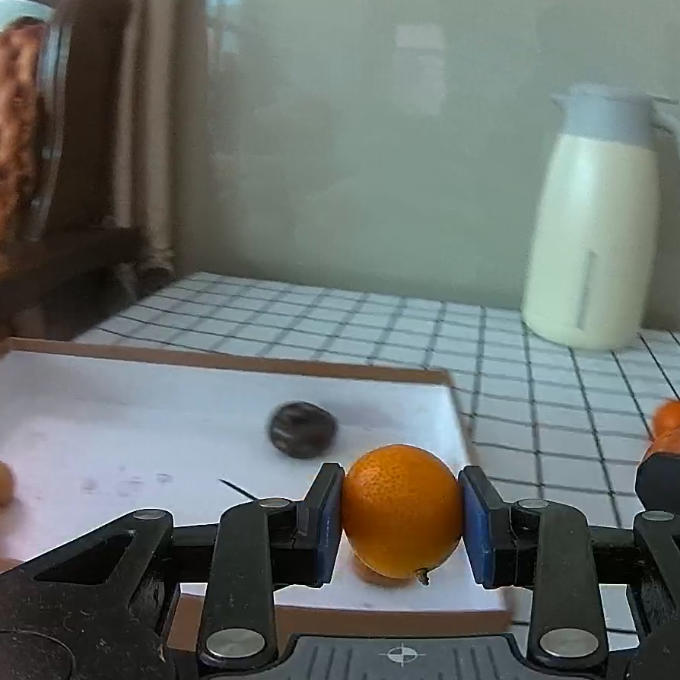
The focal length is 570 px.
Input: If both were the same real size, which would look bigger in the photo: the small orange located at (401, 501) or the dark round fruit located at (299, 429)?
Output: the small orange
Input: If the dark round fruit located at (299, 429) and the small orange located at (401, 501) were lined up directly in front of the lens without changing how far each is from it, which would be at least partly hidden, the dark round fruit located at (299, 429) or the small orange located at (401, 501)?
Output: the dark round fruit
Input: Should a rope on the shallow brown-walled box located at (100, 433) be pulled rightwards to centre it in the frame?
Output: yes
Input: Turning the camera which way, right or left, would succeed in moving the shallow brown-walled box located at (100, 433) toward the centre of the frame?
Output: left
